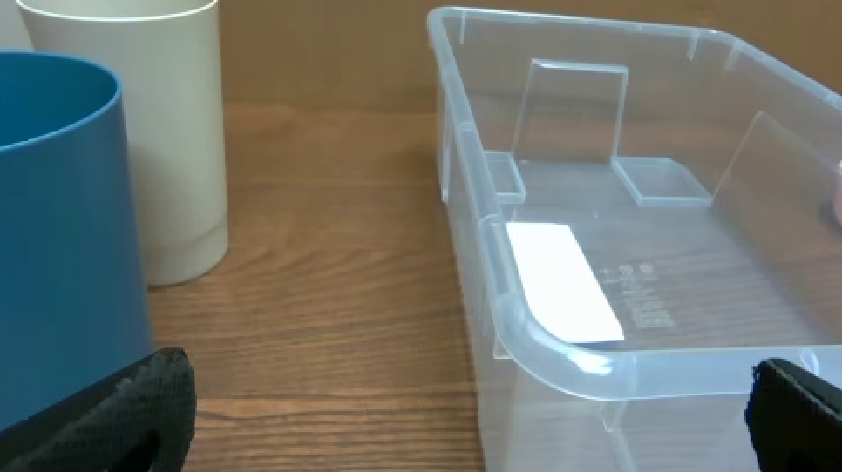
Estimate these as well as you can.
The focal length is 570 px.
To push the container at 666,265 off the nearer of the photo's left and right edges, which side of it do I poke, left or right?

left

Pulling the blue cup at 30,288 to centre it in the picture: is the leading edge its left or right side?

right

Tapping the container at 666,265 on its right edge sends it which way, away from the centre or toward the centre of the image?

toward the centre

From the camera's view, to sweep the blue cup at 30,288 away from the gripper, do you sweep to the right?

no

